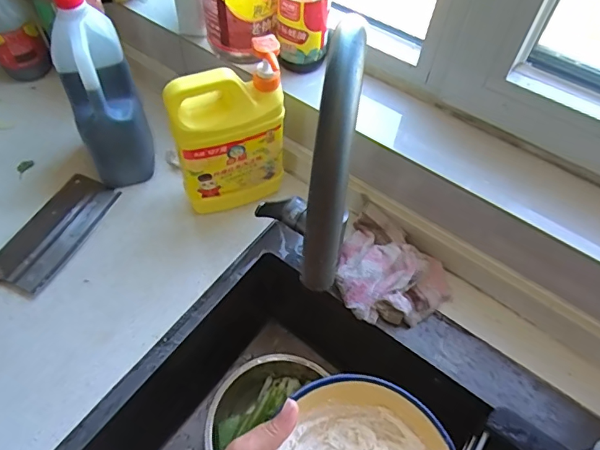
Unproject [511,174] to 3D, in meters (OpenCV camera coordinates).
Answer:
(0.259, -0.062, 0.591)

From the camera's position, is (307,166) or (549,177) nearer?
(549,177)

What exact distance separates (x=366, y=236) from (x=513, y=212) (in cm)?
18.9

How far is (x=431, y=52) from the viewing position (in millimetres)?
596

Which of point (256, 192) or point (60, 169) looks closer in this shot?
point (256, 192)

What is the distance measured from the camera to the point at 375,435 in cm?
44.8

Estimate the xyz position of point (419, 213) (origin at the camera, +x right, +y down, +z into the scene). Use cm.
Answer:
(16.3, -1.6, 65.8)

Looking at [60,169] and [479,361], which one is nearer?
[479,361]

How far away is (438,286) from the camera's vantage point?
2.128 ft

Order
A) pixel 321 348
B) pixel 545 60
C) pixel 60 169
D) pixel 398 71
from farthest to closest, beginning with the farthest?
pixel 321 348
pixel 60 169
pixel 398 71
pixel 545 60

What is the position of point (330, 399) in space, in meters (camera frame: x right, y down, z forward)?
(0.027, 0.156, 0.433)

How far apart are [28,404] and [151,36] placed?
0.61 metres

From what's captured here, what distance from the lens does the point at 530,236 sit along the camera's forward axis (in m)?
0.60

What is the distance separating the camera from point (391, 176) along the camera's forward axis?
641mm

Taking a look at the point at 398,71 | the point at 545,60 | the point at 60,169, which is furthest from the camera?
the point at 60,169

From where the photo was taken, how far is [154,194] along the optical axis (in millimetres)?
720

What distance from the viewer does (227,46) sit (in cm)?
65.3

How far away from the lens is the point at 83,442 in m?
0.53

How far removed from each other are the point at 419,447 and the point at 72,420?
0.38 metres

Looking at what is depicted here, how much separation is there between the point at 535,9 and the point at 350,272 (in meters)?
0.36

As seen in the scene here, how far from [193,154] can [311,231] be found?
13.06 inches

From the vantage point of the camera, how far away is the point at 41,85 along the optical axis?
2.888 feet

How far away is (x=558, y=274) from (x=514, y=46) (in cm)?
28.5
